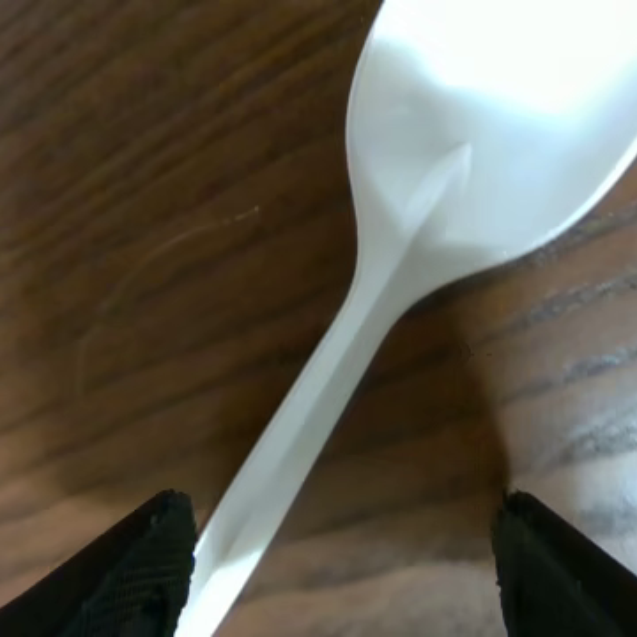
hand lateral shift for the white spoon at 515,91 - right: 2.6 centimetres
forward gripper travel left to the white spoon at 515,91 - 1.4 centimetres
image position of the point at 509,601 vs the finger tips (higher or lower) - lower
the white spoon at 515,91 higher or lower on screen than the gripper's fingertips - higher
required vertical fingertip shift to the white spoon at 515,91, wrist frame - up: 6.6 centimetres
